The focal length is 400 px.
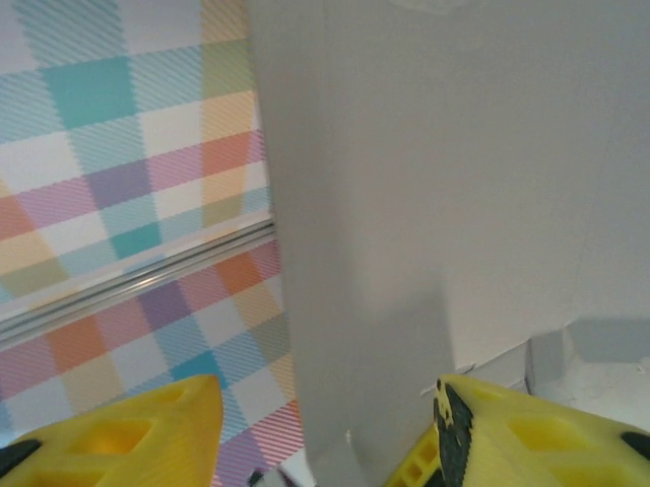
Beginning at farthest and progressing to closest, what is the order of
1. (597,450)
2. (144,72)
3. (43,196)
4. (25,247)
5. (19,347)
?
(19,347)
(25,247)
(43,196)
(144,72)
(597,450)

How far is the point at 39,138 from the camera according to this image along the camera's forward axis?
1.552ft

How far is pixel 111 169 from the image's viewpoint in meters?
0.576

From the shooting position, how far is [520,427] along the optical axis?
0.228 feet

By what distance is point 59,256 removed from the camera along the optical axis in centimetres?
67.0

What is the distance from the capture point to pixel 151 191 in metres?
0.663

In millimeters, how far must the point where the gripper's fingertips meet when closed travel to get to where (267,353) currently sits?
796

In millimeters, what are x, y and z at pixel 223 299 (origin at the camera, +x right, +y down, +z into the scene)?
(-215, 122, 889)

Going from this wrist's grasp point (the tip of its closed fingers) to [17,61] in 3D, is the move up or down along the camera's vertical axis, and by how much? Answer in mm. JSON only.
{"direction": "up", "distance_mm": 217}

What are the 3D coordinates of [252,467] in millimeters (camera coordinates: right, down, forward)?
(-127, 417, 743)

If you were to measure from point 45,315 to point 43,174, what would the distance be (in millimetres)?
378

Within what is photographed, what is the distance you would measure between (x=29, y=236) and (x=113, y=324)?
0.893 feet

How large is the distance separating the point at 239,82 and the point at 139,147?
0.171m

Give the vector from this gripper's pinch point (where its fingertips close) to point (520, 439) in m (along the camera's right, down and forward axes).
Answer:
(0.034, -0.001, -0.023)

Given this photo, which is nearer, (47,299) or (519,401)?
(519,401)

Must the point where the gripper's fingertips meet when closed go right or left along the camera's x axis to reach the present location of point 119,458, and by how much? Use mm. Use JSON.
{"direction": "left", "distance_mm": 31}

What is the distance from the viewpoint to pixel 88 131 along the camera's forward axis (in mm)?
502

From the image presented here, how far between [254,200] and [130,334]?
0.375 m

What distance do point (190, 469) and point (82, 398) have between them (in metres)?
0.818

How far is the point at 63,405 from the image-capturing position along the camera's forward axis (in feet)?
2.365

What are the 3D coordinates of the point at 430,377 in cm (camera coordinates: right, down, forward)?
(5.7, 7.0, 20.8)

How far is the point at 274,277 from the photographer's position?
3.103 feet

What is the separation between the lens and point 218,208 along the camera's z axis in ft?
2.690

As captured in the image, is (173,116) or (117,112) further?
(173,116)

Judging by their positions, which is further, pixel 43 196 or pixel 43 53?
pixel 43 196

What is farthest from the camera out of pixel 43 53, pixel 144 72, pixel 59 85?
pixel 144 72

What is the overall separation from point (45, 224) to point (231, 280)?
0.399 meters
